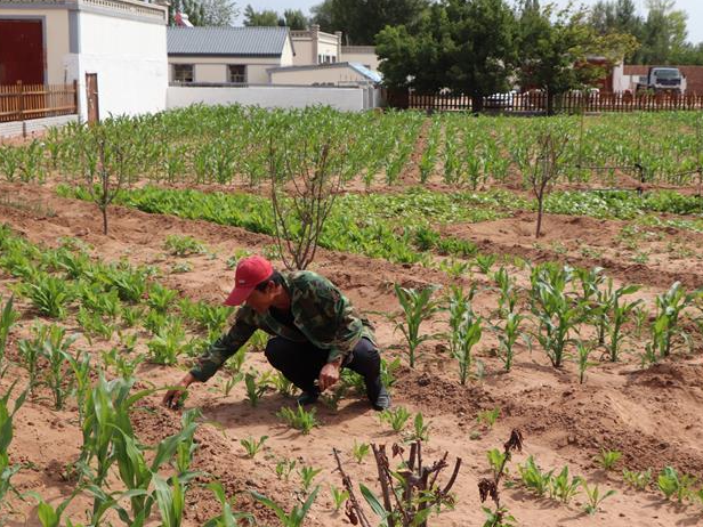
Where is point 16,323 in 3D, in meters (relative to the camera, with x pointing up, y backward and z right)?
(-0.47, -7.42, -2.63)

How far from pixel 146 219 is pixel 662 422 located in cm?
792

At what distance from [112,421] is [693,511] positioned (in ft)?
9.56

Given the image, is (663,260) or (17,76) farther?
(17,76)

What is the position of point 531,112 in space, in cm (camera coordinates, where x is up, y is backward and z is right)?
(661, -4025, 785)

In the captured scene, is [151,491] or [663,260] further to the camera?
[663,260]

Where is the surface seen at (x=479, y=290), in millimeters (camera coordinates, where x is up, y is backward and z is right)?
(-254, -8801, 1220)

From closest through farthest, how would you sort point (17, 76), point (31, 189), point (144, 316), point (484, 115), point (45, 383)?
point (45, 383) → point (144, 316) → point (31, 189) → point (17, 76) → point (484, 115)

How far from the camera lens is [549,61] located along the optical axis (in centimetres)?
3981

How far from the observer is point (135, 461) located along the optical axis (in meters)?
4.09

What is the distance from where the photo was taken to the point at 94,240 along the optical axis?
10.7 meters

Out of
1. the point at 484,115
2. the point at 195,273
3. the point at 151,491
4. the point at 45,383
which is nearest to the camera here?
the point at 151,491

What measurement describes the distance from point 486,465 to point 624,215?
328 inches

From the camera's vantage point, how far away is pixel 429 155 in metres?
18.1

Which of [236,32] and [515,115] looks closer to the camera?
[515,115]

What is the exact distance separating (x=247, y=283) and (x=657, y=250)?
276 inches

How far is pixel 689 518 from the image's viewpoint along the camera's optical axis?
15.2 ft

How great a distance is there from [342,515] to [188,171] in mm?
12731

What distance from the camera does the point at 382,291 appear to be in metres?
8.59

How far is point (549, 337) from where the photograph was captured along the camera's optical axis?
22.2 feet

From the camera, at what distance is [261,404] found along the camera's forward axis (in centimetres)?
607

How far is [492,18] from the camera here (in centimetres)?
3854

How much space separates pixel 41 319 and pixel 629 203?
9069mm
